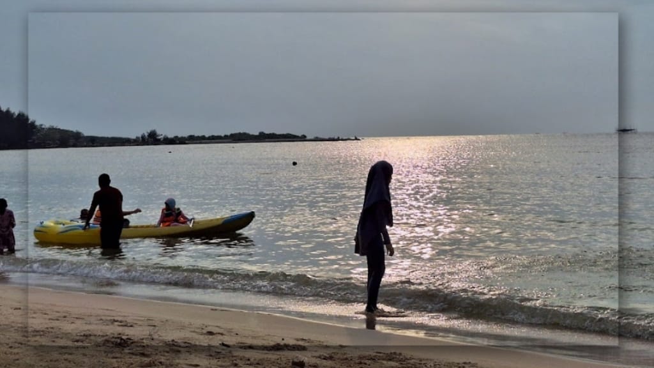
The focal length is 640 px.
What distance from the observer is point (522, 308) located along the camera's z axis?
26.3ft

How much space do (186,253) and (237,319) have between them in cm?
699

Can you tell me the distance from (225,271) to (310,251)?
311 cm

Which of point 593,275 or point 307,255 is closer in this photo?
point 593,275

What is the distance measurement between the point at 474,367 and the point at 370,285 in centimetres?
249

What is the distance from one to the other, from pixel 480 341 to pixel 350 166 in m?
61.5

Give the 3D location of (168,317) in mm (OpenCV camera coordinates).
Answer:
(-1693, 1426, 6902)

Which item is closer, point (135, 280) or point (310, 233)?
point (135, 280)

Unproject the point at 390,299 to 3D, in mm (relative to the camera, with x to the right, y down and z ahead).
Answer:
(859, 1567, 8711)

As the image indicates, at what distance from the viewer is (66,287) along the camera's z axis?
31.7 feet

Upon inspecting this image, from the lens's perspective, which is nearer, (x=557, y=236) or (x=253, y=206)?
(x=557, y=236)

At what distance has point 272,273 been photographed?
10.9 meters

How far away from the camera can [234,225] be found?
55.7 feet

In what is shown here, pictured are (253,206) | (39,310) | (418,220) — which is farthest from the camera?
(253,206)

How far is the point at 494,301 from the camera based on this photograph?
27.5 feet

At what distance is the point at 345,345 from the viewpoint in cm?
562

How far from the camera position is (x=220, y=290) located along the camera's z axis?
9578 millimetres

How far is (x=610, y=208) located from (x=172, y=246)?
16073mm

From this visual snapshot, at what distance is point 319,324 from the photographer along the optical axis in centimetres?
680

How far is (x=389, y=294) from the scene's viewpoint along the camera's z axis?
8.92 meters

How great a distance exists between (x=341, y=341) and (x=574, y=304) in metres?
3.93

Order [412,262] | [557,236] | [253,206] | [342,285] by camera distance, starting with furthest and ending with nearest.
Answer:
[253,206]
[557,236]
[412,262]
[342,285]

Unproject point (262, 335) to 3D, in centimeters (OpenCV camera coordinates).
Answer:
(-60, 140, 598)
